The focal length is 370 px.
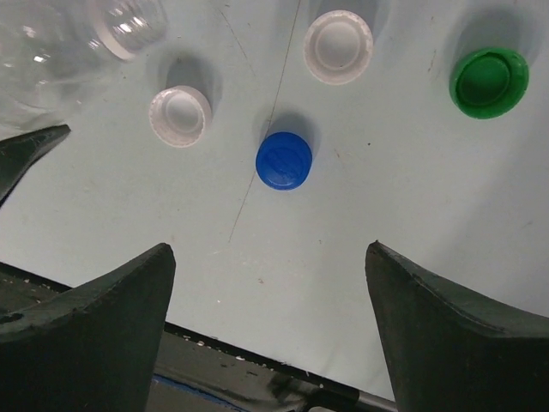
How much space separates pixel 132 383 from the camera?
10.6 centimetres

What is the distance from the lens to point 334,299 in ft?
0.815

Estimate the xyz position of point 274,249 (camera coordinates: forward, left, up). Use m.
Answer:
(0.237, 0.000, -0.028)

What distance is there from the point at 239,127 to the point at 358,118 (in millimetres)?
63

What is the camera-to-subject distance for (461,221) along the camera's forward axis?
0.208 metres

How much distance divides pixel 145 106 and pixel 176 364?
0.211m

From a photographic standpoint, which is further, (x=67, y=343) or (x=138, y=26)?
(x=138, y=26)

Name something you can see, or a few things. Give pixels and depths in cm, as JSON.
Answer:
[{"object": "blue cap", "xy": [284, 160], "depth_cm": 19.5}]

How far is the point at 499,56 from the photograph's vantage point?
0.532 ft

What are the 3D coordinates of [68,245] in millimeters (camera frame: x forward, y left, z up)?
(264, 150, -29)

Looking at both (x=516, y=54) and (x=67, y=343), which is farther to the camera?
(x=516, y=54)

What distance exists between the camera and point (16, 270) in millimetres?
287

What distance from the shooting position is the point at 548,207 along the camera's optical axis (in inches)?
7.71

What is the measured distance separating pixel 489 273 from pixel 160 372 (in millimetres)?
263

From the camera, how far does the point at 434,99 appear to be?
0.591 ft

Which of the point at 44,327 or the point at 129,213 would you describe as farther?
the point at 129,213

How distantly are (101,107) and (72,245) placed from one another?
0.363 feet

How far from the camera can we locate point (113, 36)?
0.190 meters
